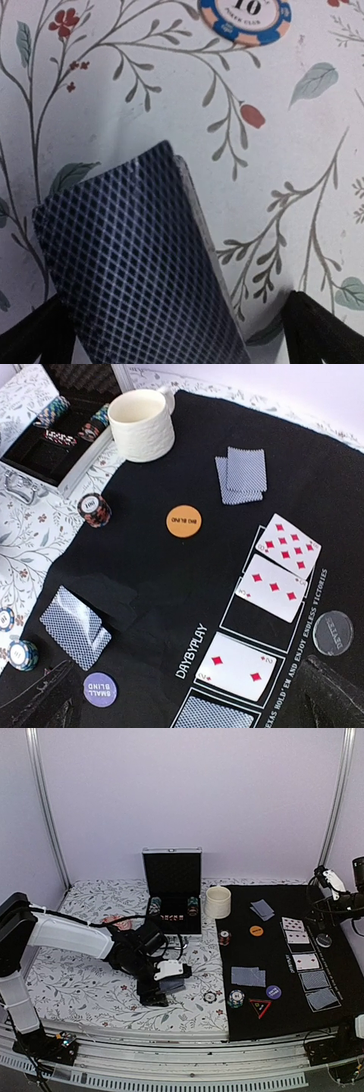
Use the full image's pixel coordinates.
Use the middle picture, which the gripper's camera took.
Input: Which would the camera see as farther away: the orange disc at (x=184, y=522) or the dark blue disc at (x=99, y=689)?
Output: Looks like the orange disc.
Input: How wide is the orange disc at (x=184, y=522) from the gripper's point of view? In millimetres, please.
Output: 49 millimetres
